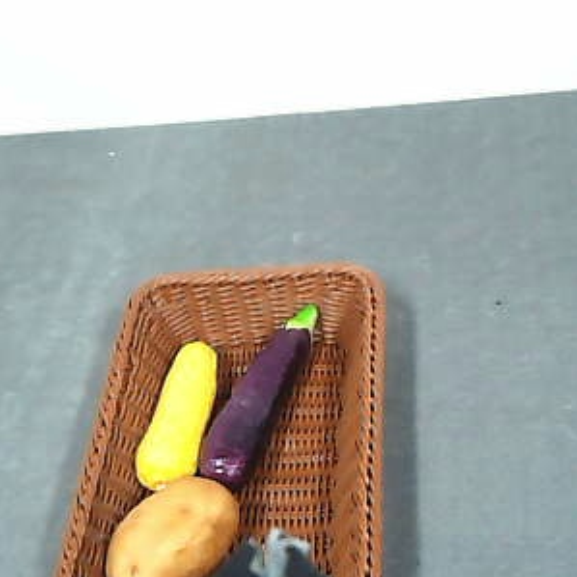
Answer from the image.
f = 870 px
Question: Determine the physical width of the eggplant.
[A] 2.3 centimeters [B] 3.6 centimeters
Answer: [B]

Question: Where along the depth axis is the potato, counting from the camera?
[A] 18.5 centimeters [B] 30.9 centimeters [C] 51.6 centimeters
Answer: [C]

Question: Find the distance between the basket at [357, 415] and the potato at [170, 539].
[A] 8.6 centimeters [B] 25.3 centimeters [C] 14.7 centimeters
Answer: [C]

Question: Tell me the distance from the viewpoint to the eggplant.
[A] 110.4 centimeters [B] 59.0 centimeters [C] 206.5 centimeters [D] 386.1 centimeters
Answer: [B]

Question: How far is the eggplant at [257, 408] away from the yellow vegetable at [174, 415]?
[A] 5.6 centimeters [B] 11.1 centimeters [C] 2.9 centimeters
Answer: [A]

